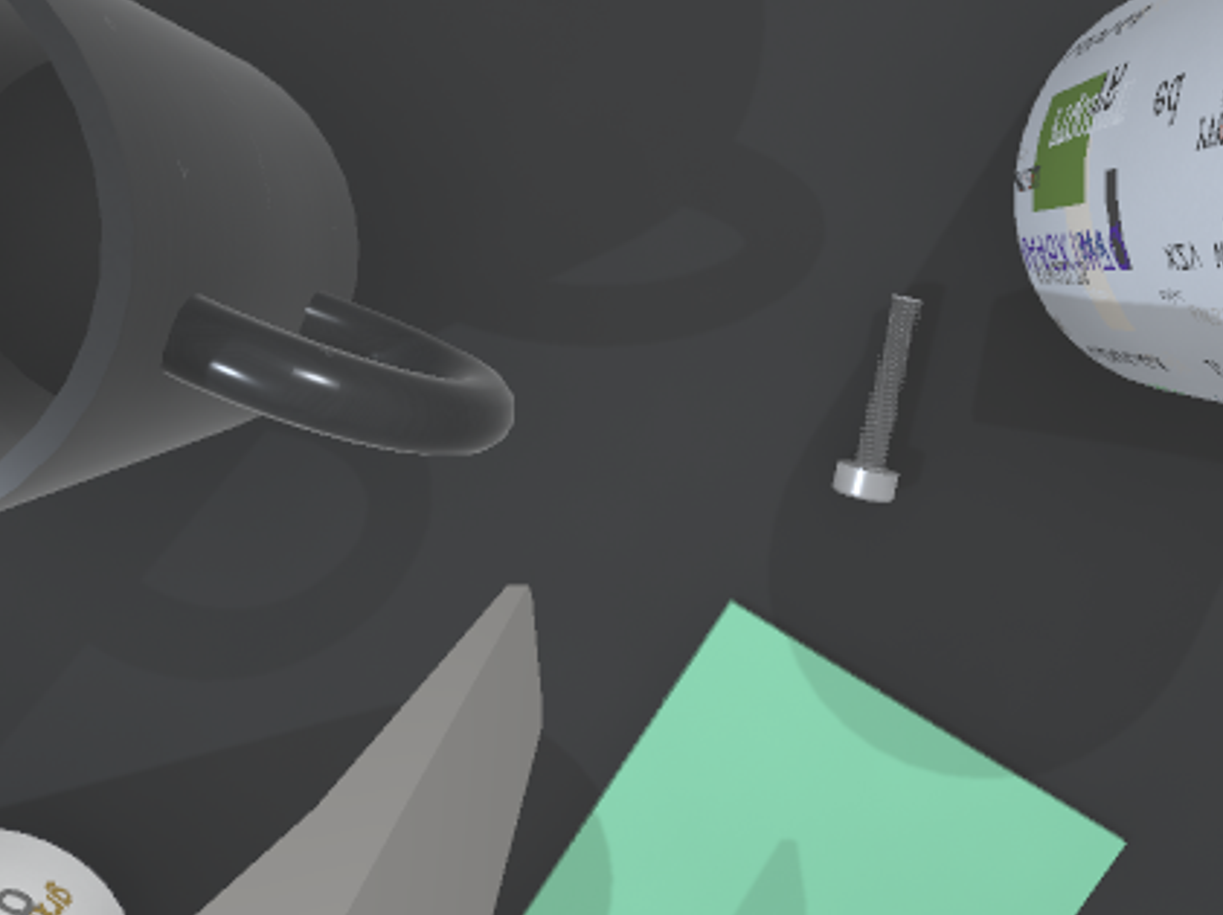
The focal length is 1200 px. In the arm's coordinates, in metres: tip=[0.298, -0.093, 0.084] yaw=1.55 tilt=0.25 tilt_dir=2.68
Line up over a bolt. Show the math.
Bolt: at (881, 413)
Where the gripper would land: (793, 497)
Offset right in the image ≈ 0.015 m
Offset up in the image ≈ 0.016 m
Image right, in the arm's axes = (cos(yaw), sin(yaw)) = (cos(1.55), sin(1.55)) = (0.021, 1.000)
Image up, in the arm's axes = (-sin(yaw), cos(yaw)) = (-1.000, 0.021)
Move = offset right × image right + offset up × image up = 0.015 × (0.021, 1.000) + 0.016 × (-1.000, 0.021) = (-0.016, 0.015) m
Target = tip + move = (0.298, -0.093) + (-0.016, 0.015) = (0.282, -0.078) m
Distance to move = √((-0.016)² + 0.015²) = 0.022 m
Lined up already (within 0.02 m)? 0.022 ≥ 0.02, so no
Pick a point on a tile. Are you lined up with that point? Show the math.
Tile: at (794, 910)
Where the gripper would land: (793, 497)
Offset right in the image ≈ 0.000 m
Offset up in the image ≈ -0.083 m
Image right, in the arm's axes = (cos(yaw), sin(yaw)) = (cos(1.55), sin(1.55)) = (0.021, 1.000)
Image up, in the arm's axes = (-sin(yaw), cos(yaw)) = (-1.000, 0.021)
Move = offset right × image right + offset up × image up = 0.000 × (0.021, 1.000) + (-0.083) × (-1.000, 0.021) = (0.083, -0.002) m
Target = tip + move = (0.298, -0.093) + (0.083, -0.002) = (0.381, -0.095) m
Distance to move = √(0.083² + (-0.002)²) = 0.083 m
Lined up (within 0.02 m)? 0.083 ≥ 0.02, so no
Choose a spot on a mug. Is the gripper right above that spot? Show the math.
Mug: at (15, 236)
Where the gripper would land: (793, 497)
Offset right in the image ≈ -0.133 m
Offset up in the image ≈ 0.049 m
Image right, in the arm's axes = (cos(yaw), sin(yaw)) = (cos(1.55), sin(1.55)) = (0.021, 1.000)
Image up, in the arm's axes = (-sin(yaw), cos(yaw)) = (-1.000, 0.021)
Move = offset right × image right + offset up × image up = -0.133 × (0.021, 1.000) + 0.049 × (-1.000, 0.021) = (-0.052, -0.132) m
Target = tip + move = (0.298, -0.093) + (-0.052, -0.132) = (0.246, -0.225) m
Distance to move = √((-0.052)² + (-0.132)²) = 0.142 m
Lined up (within 0.02 m)? 0.142 ≥ 0.02, so no
